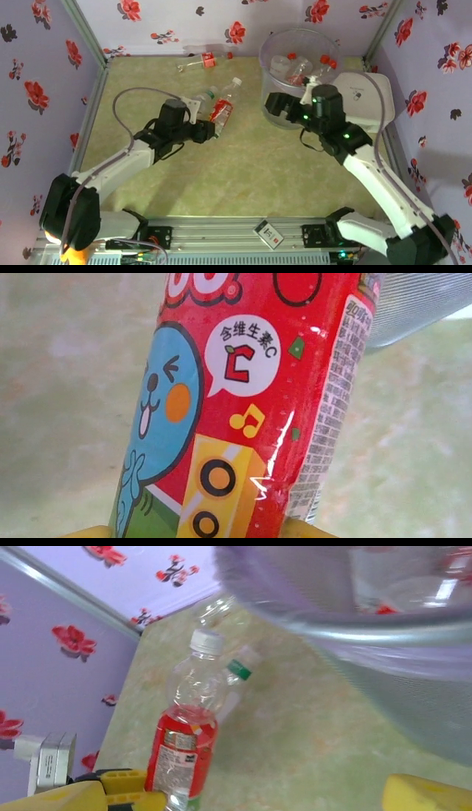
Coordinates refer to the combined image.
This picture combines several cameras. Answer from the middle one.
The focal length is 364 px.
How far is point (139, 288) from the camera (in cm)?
28.6
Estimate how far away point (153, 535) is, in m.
0.07
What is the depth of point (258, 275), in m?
0.08
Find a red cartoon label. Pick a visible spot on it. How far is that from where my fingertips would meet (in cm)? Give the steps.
Where the fingertips would meet: at (192, 520), depth ~ 9.5 cm
Red cartoon label: at (252, 399), depth ~ 7.4 cm
Ahead = object depth - fingertip depth = 7.4 - 9.5 = -2.1 cm
Right of the fingertips ~ 1.2 cm
Down from the fingertips ~ -3.1 cm
Distance = sqrt(ahead**2 + right**2 + down**2) = sqrt((-2.1)**2 + 1.2**2 + (-3.1)**2) = 3.9 cm
